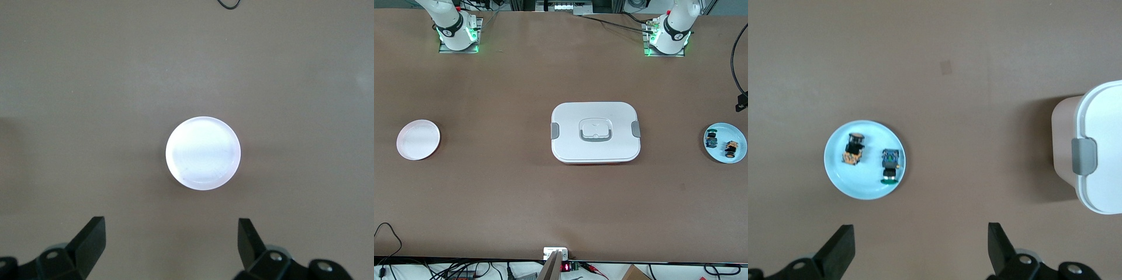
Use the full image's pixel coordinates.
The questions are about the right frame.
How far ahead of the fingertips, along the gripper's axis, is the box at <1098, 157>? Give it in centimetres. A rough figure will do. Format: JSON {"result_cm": 22}
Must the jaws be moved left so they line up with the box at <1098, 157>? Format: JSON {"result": false}
